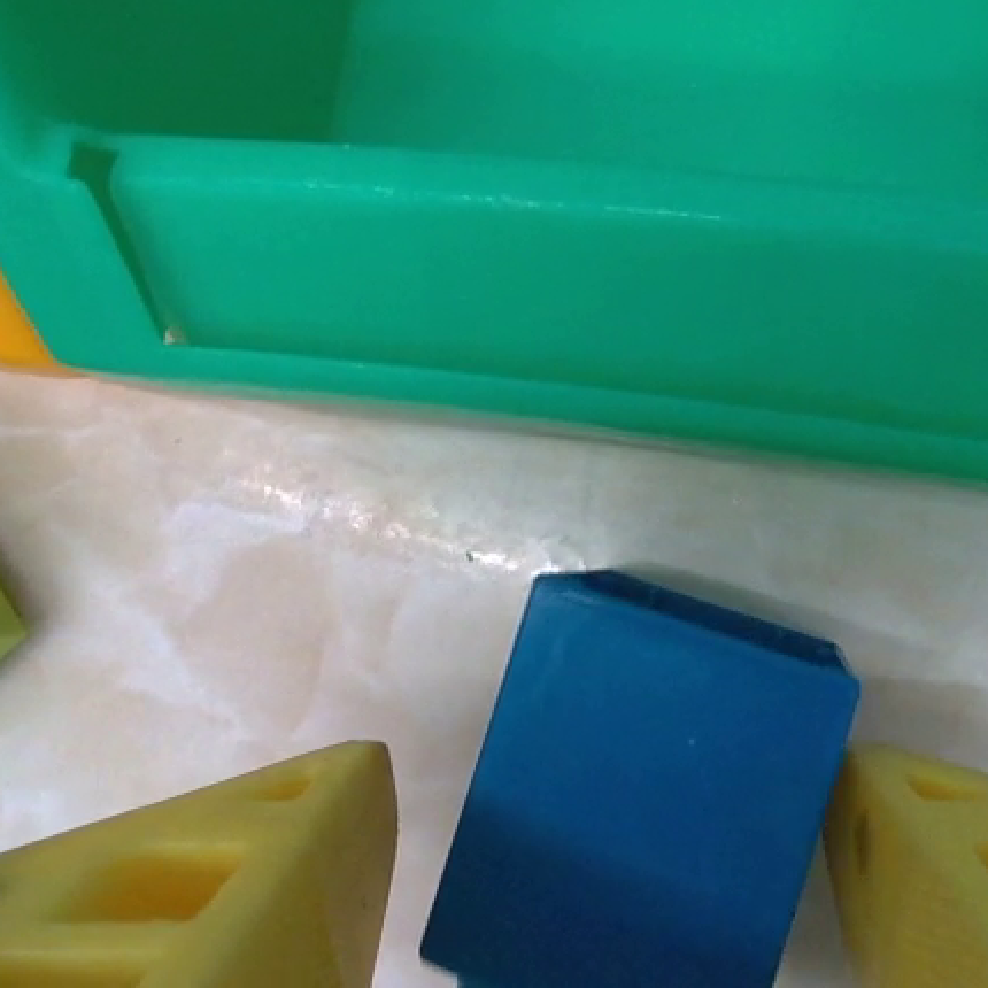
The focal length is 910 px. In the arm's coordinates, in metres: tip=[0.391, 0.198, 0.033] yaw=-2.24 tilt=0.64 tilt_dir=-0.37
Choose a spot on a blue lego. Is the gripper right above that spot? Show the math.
Blue lego: at (662, 752)
Where the gripper would land: (610, 787)
Error right in the picture: about 0.007 m
Error up in the picture: about 0.004 m
Picture right, in the arm's axes = (cos(yaw), sin(yaw)) = (cos(-2.24), sin(-2.24)) = (-0.620, -0.784)
Picture up, in the arm's axes = (-sin(yaw), cos(yaw)) = (0.784, -0.620)
Move = error right * picture right + error up * picture up = 0.007 * (-0.620, -0.784) + 0.004 * (0.784, -0.620) = (-0.001, -0.008) m
New position = tip + move = (0.391, 0.198) + (-0.001, -0.008) = (0.390, 0.190) m
Length of the move = sqrt((-0.001)^2 + (-0.008)^2) = 0.008 m
Lined up (within 0.02 m)? 0.008 < 0.02, so yes
